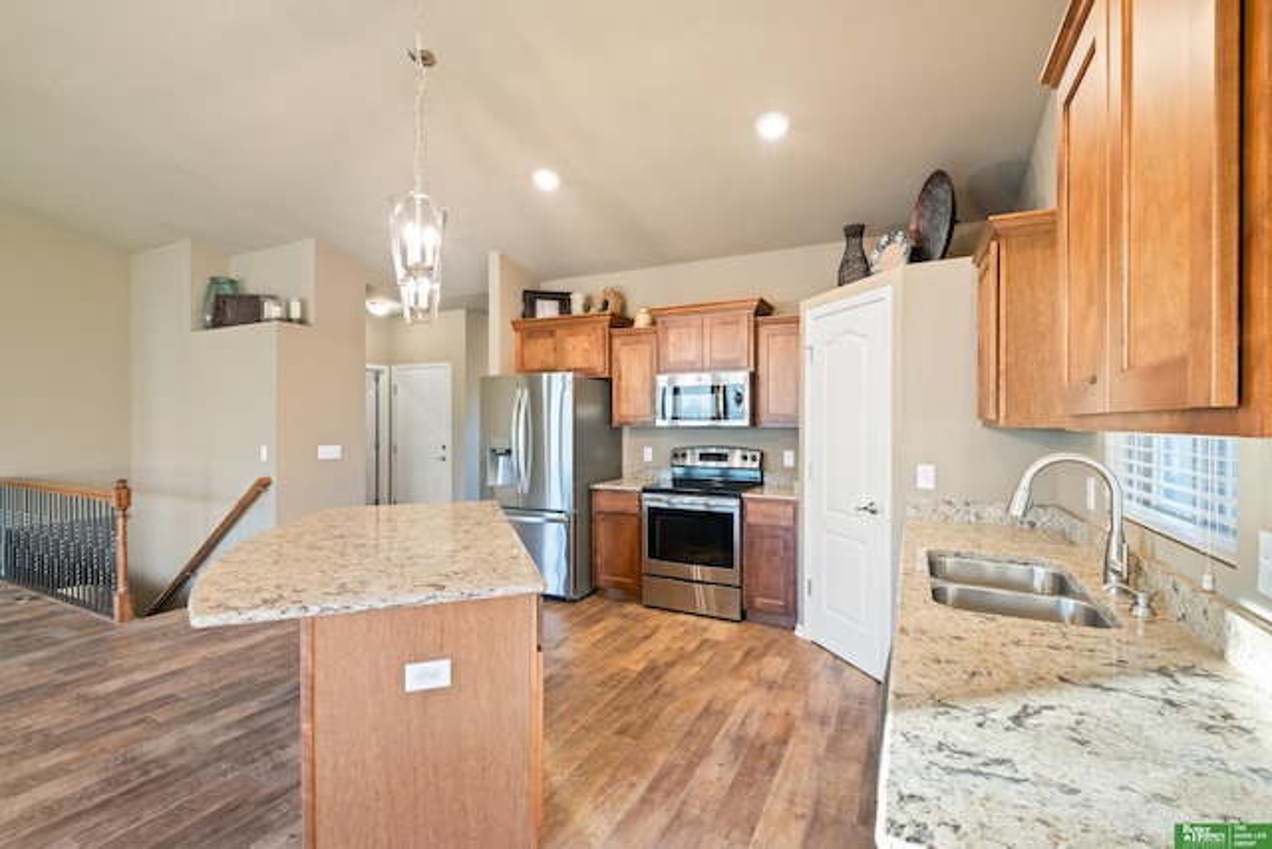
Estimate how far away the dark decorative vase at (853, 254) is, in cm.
343.0
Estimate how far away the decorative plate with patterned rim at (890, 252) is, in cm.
289.6
